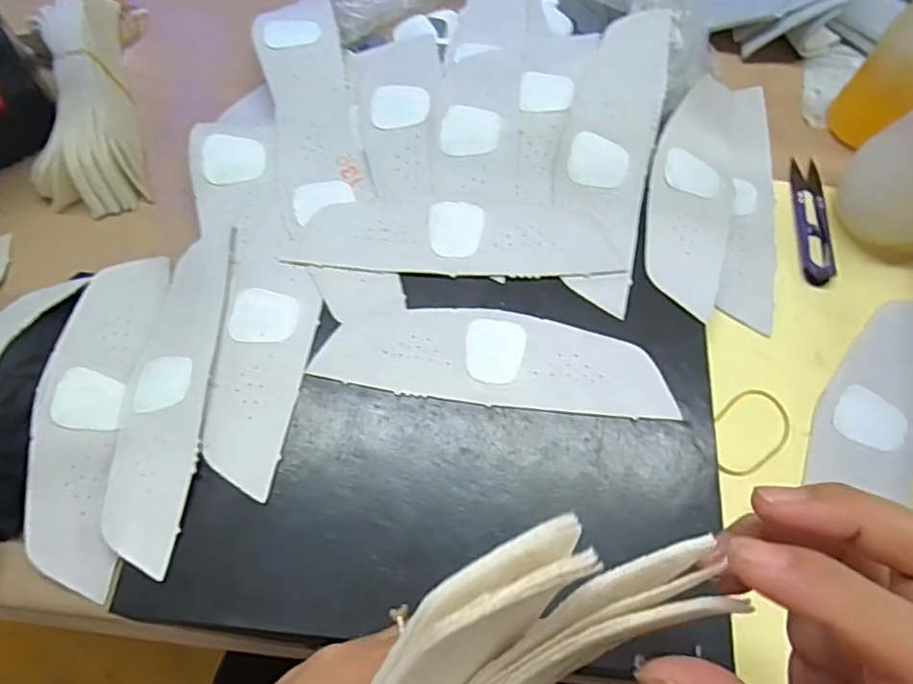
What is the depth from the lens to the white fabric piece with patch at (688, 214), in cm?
39.5
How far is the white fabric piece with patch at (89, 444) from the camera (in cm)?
34.1
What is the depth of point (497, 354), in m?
0.341
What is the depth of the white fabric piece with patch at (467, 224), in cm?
37.4
